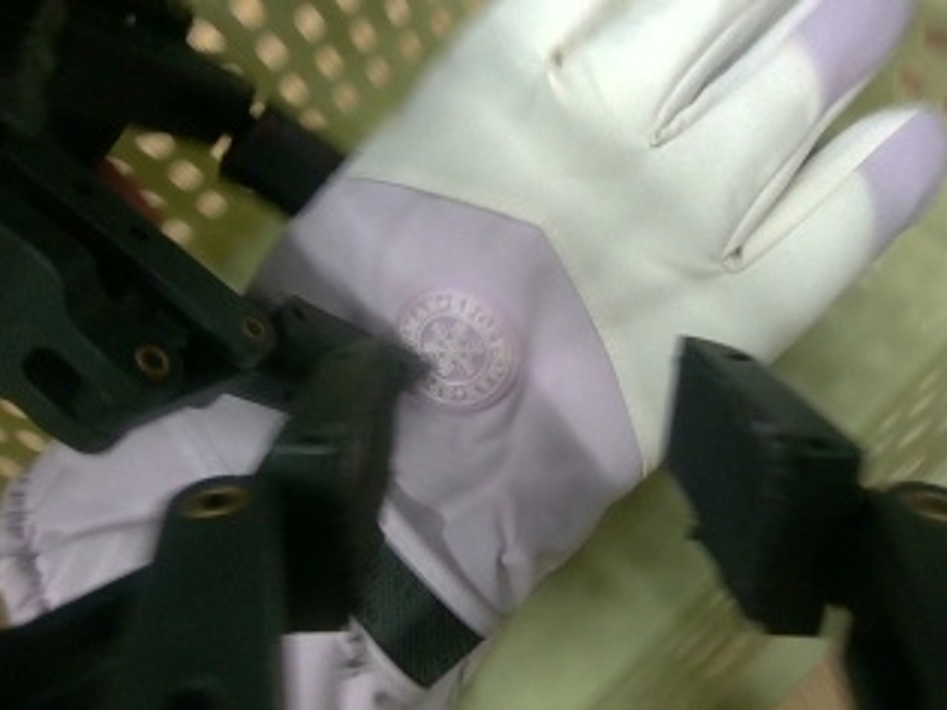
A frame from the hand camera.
Does the round emblem surpass 3 centimeters in width?
Answer:
no
What is the depth value of the round emblem?
Answer:
13.3 centimeters
Give the depth of the glove at pixel x=593, y=206 relative to the camera.
Answer:
13.2 centimeters
